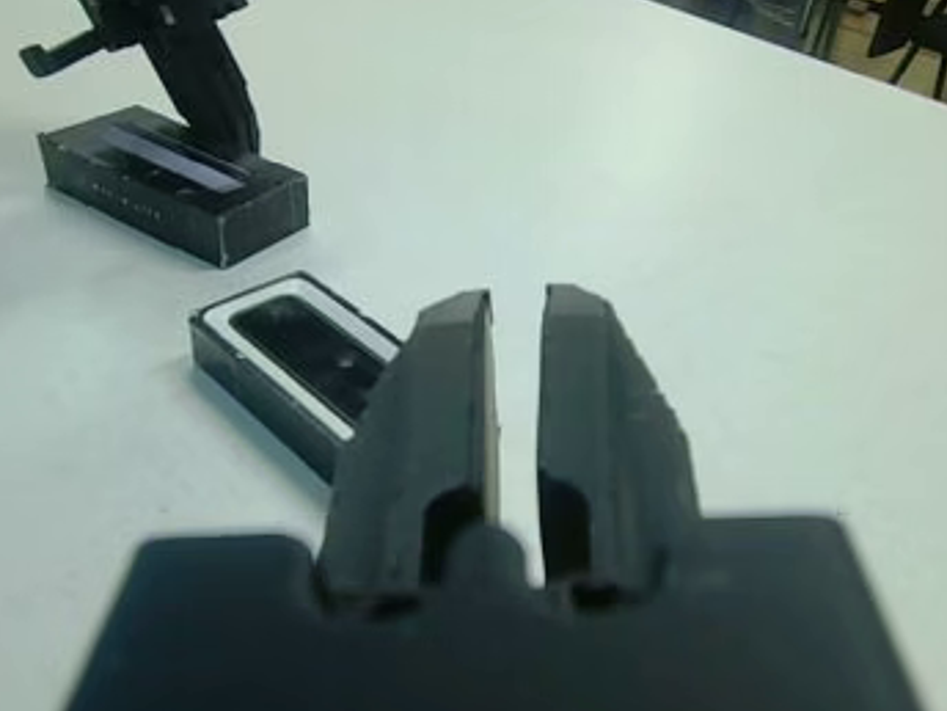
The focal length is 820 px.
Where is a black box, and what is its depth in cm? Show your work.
Pixel: (128, 163)
Edges: (50, 133), (291, 233)
Apparent span = sqrt((291 - 50)**2 + (233 - 133)**2) = 261 px
True span ~ 12.5 cm
Distance = focal length * true span / apparent span = 820 * 12.5 / 261 = 39.3 cm
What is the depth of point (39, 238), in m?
0.348
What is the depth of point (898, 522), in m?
0.276
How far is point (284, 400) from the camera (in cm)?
25.6
